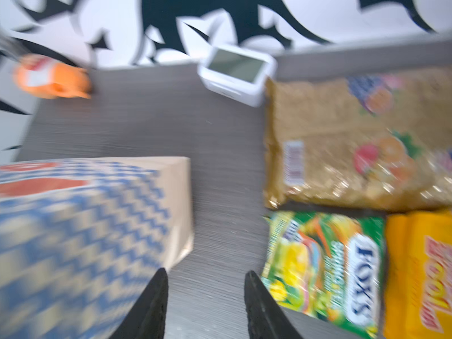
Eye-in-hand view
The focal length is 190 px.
If the mango packet seen at column 427, row 307 and the green packet seen at column 322, row 276 traded places, would the green packet seen at column 322, row 276 then be on the right or left of the mango packet seen at column 427, row 307 in the photo?
Right.
In this frame rotated by 180 degrees, is the green packet seen at column 322, row 276 to the right or left of the mango packet seen at column 427, row 307?
Right.
